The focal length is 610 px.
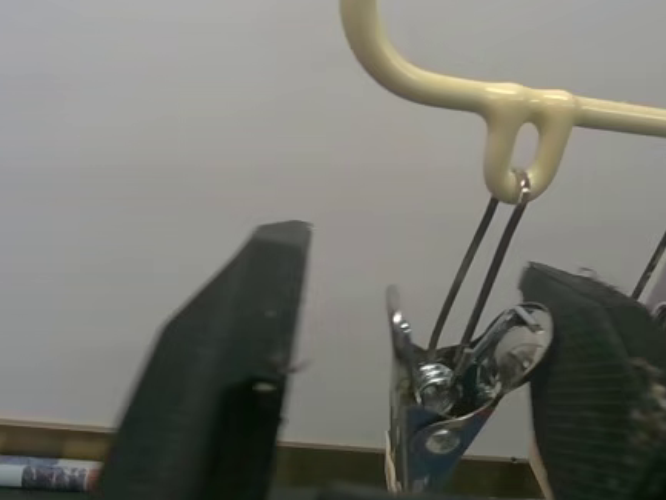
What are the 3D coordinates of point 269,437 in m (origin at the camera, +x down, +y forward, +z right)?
(0.022, 0.071, -0.007)

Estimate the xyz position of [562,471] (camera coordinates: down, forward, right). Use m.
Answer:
(0.029, 0.076, 0.030)

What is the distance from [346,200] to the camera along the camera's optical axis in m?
0.661

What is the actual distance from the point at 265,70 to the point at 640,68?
1.302 feet

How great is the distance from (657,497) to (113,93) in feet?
2.066

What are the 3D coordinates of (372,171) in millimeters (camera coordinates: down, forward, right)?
(-84, 645, 44)

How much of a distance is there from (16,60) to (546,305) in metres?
0.632

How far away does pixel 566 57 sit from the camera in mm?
608

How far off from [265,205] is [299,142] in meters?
0.079

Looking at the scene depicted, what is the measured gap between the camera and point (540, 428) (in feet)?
0.272

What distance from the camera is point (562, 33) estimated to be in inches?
23.50

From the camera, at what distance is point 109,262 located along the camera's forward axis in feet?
2.302

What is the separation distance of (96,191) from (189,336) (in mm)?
630

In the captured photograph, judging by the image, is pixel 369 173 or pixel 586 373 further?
pixel 369 173

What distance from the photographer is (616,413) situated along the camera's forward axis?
69 mm

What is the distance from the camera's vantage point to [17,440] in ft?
2.679

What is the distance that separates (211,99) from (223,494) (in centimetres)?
58.5

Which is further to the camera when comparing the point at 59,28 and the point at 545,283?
the point at 59,28

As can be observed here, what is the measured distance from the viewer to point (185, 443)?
6.6cm

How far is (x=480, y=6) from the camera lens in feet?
1.906
